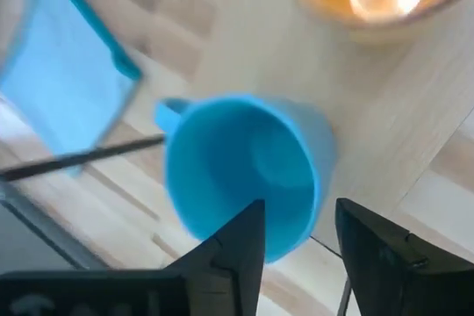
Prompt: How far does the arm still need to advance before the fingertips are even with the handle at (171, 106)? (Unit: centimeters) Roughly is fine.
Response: About 7 centimetres, forward only.

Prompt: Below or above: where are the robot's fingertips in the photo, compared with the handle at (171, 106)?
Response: The robot's fingertips appear below the handle at (171, 106) in the photo.

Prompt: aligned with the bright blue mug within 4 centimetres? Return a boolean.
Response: True

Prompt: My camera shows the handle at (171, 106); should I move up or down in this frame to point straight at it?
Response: Camera frame says up.

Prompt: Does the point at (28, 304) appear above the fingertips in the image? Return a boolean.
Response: False.

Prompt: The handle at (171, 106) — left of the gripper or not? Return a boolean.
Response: True

